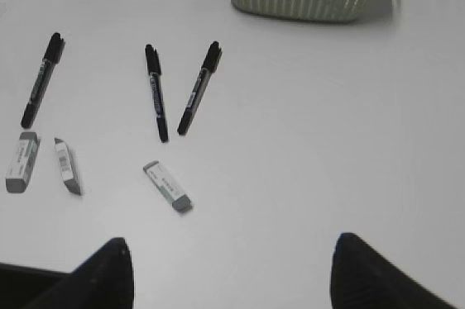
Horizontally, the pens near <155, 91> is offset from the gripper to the left.
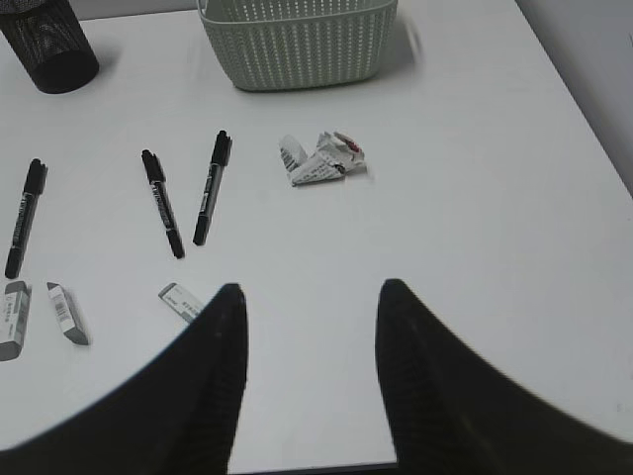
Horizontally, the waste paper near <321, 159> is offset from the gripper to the right.
